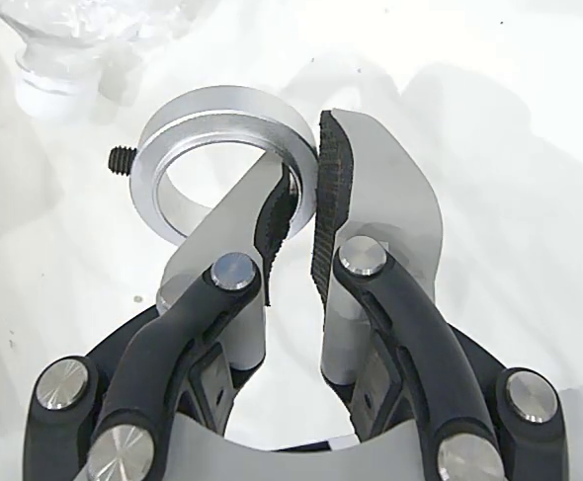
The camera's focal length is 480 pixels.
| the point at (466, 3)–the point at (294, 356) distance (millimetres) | 156 |
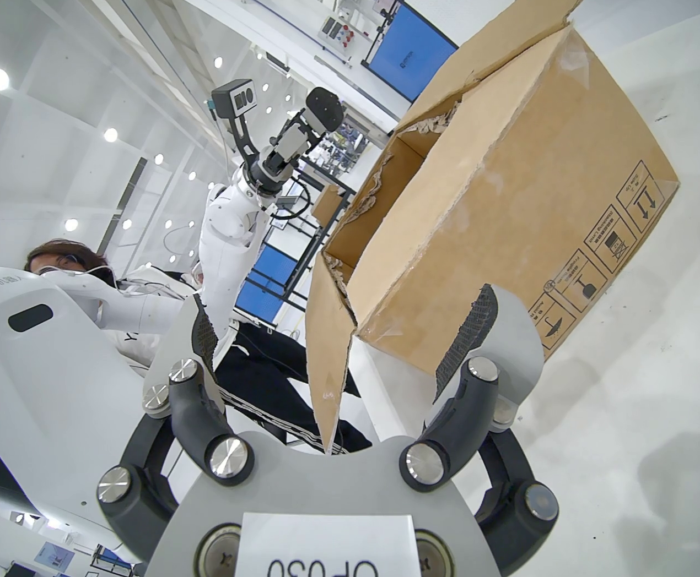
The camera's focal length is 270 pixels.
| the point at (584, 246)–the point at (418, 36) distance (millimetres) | 4107 |
